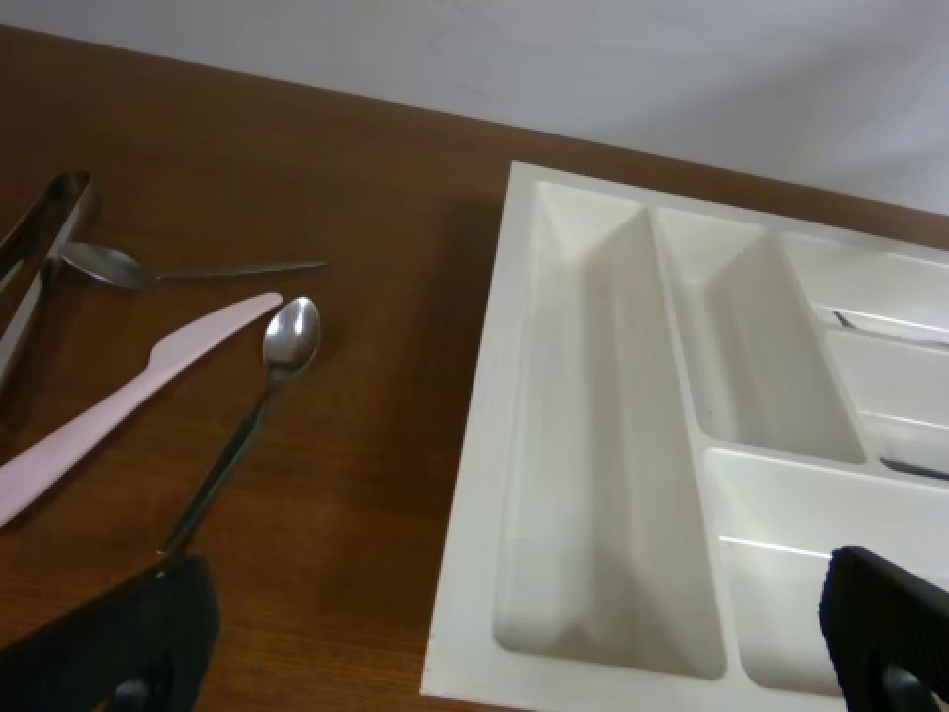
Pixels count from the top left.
- Horizontal alignment with the pink knife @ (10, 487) requires moving which way, left or right?
- left
- 50 mm forward along the gripper axis — would that still leave it short of the pink knife?
- yep
